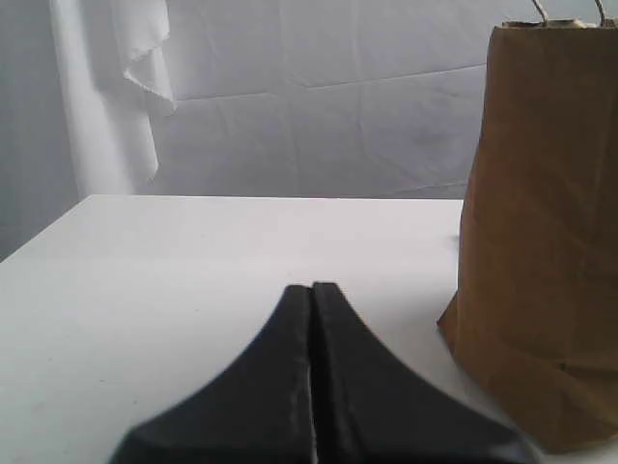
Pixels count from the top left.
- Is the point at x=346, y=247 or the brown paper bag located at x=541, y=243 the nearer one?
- The brown paper bag located at x=541, y=243.
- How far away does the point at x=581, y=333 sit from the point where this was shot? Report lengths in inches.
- 11.1 inches.
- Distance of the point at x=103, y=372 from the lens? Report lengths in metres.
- 0.390 metres.
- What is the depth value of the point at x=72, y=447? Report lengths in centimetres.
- 33.0 centimetres.
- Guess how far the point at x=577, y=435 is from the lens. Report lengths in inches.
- 12.0 inches.
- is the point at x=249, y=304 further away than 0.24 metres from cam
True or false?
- True.
